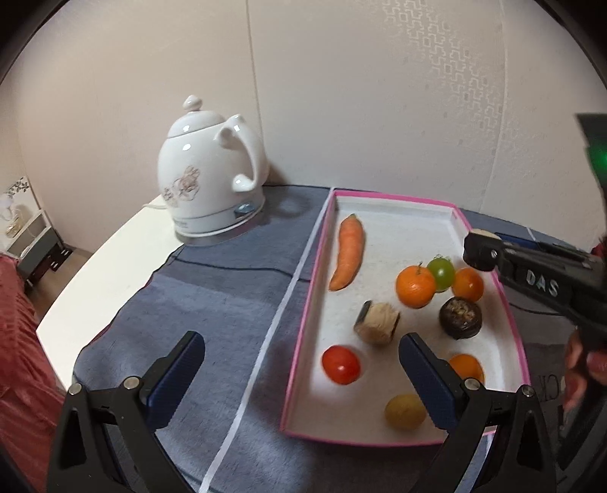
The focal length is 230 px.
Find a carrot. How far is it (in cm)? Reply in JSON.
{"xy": [351, 230], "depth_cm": 25.1}
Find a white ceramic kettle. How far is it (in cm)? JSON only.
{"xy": [209, 156], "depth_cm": 23.7}
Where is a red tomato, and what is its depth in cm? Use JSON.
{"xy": [340, 363], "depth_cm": 14.6}
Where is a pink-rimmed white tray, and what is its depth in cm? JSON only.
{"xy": [405, 230], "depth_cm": 28.9}
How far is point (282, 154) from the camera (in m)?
0.373
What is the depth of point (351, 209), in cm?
33.2
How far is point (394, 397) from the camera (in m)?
0.143
